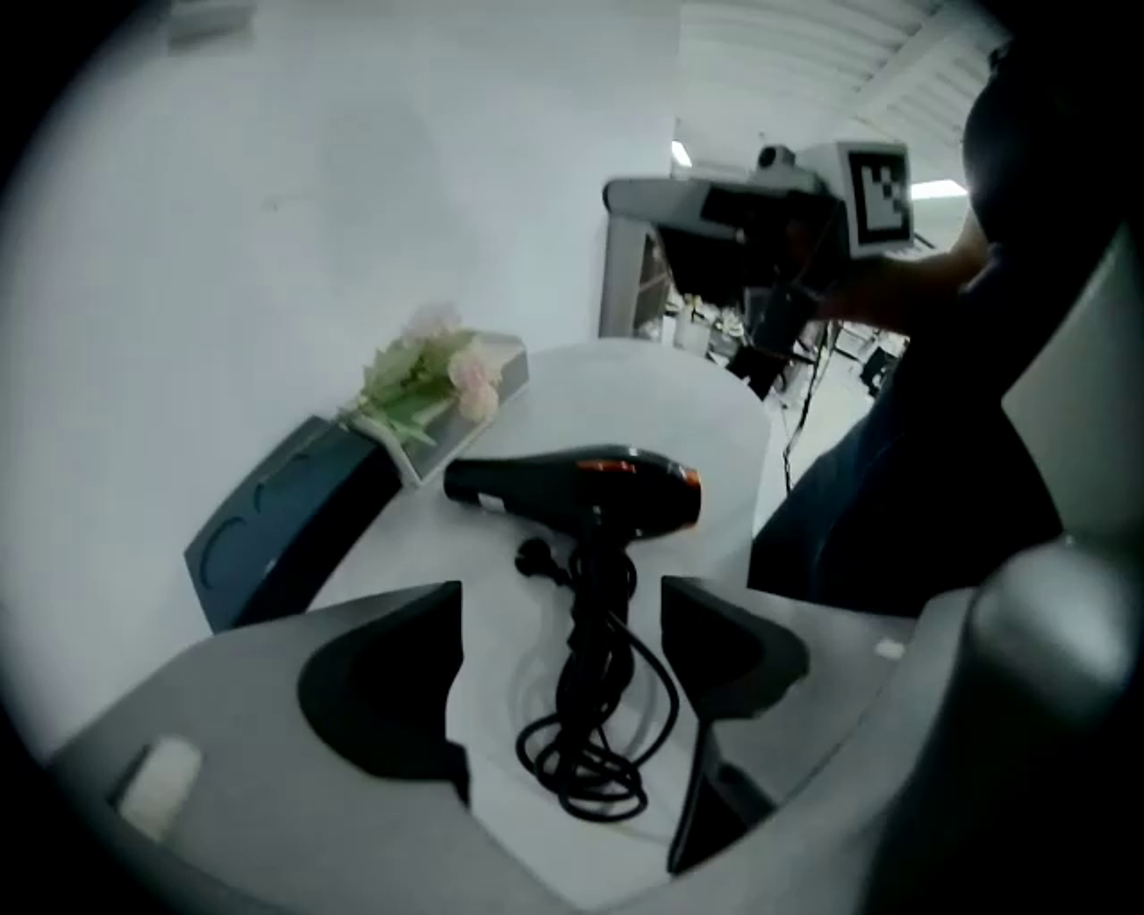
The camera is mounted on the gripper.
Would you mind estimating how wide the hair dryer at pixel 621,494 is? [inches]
2.9 in
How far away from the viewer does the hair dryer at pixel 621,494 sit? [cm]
21.8 cm
